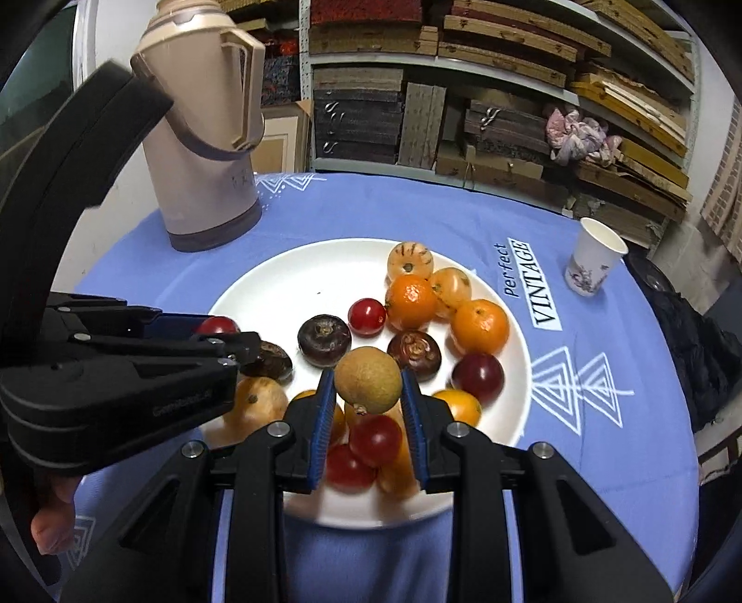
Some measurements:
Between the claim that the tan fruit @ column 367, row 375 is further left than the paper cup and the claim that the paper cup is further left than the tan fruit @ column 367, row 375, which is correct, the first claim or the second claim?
the first claim
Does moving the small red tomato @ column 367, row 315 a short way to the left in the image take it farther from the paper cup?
yes
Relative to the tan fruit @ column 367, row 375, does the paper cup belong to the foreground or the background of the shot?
the background
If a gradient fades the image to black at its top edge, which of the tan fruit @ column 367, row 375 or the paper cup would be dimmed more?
the paper cup
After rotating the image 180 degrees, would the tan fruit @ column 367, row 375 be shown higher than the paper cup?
yes
